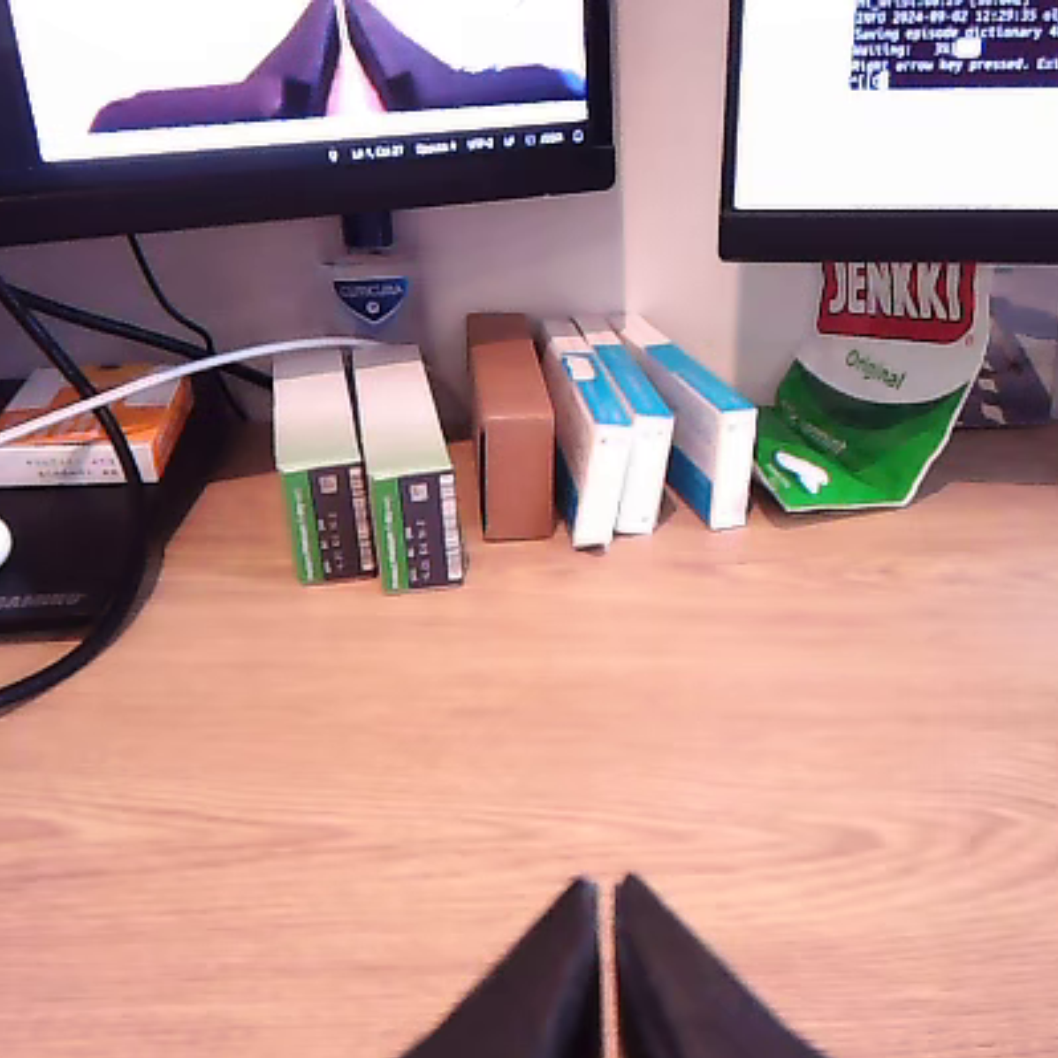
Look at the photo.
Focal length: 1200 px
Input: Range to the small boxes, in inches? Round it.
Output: 19 in
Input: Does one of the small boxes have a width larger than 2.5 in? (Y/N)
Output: N
